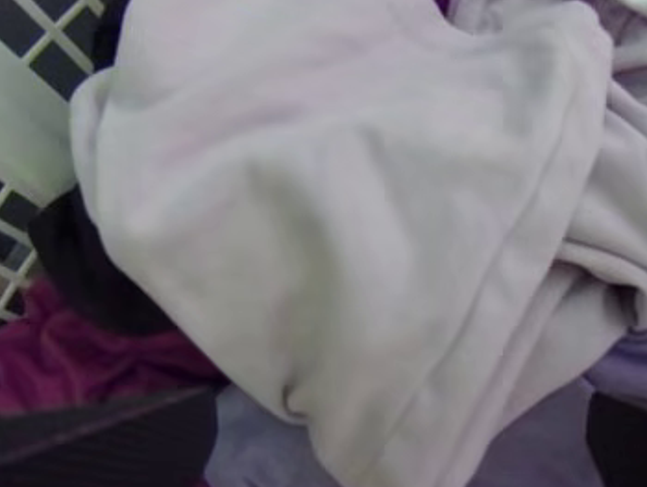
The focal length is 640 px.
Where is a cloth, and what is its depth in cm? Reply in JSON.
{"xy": [335, 150], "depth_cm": 17.0}
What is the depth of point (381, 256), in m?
0.165
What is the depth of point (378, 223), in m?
0.167
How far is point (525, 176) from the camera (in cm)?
16.7
